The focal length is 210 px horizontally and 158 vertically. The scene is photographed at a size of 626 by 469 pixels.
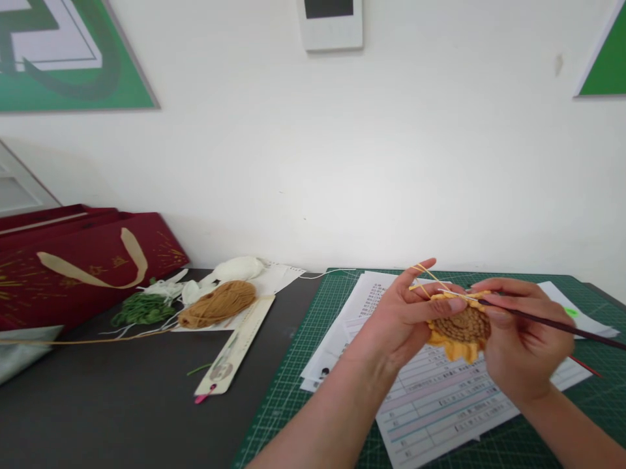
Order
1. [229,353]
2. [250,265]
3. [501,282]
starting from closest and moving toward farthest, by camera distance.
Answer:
[501,282] → [229,353] → [250,265]

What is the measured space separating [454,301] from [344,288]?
0.986 feet

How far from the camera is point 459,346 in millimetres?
183

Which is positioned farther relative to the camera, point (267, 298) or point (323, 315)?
point (267, 298)

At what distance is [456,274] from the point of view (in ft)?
1.449

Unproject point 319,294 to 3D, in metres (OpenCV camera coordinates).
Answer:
(0.018, 0.172, 0.457)

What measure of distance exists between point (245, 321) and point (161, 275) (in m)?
0.332

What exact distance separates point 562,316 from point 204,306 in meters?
0.470

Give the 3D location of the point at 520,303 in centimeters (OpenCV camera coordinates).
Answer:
(16.7, 7.6, 13.4)

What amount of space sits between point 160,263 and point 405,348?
0.623m

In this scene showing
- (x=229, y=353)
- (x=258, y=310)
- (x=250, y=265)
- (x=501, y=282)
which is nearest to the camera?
(x=501, y=282)

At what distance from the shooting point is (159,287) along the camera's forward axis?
0.531 meters

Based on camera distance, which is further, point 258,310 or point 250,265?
point 250,265

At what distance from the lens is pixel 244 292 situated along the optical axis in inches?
17.78

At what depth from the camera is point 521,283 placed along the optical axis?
5.95 inches

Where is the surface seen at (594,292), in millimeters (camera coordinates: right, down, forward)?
(592, 168, 311)

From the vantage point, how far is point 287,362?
1.055 feet

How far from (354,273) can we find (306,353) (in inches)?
9.43

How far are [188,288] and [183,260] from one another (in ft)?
0.560

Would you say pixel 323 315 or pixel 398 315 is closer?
pixel 398 315

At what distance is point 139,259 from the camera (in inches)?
22.37

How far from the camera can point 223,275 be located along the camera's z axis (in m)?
0.535

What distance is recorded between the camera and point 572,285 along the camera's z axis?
338 mm
